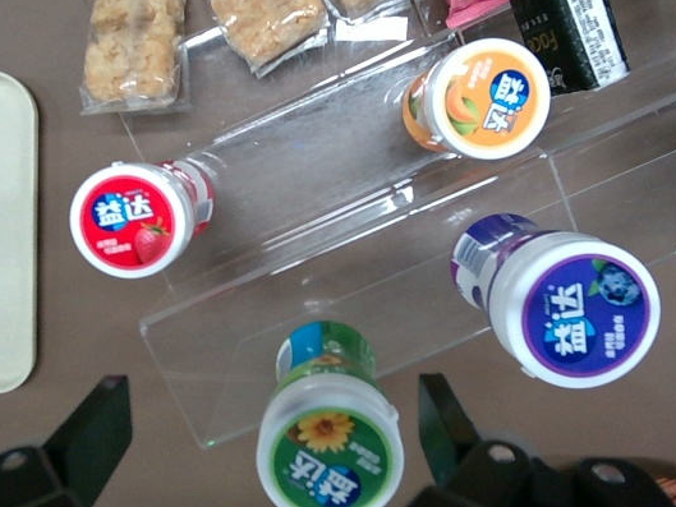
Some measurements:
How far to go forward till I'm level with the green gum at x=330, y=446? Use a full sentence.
Along where the gripper points, the separation between its tips and the green gum at x=330, y=446 is 2 centimetres.
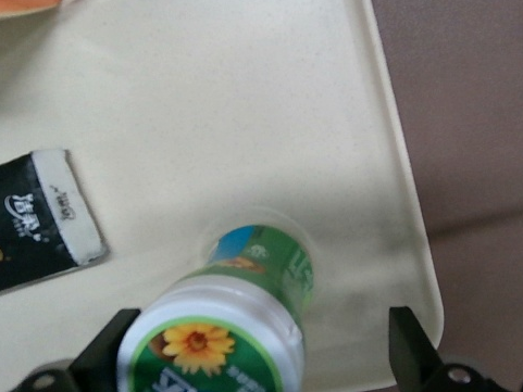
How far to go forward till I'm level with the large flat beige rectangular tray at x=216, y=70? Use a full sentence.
Along where the gripper points, the separation between its tips and the large flat beige rectangular tray at x=216, y=70 is 4 centimetres.
